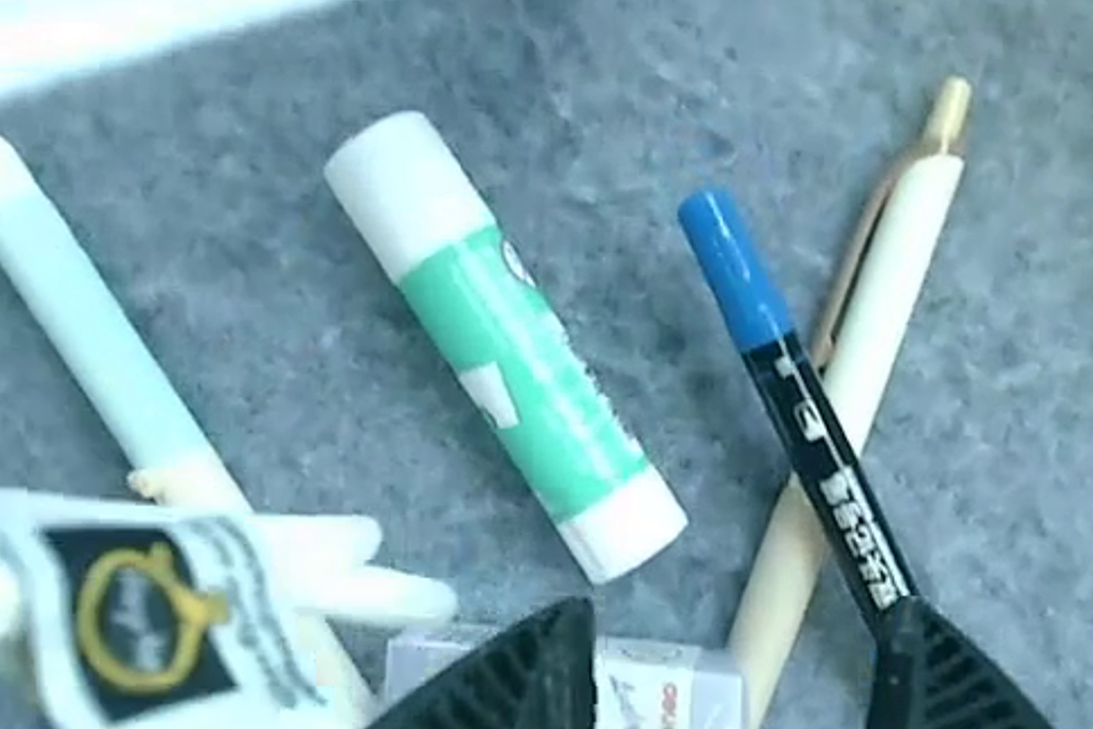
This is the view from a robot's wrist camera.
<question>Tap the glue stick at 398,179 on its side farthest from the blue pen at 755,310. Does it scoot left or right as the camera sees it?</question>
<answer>right</answer>
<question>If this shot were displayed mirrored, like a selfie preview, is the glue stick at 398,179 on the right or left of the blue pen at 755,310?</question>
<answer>right</answer>
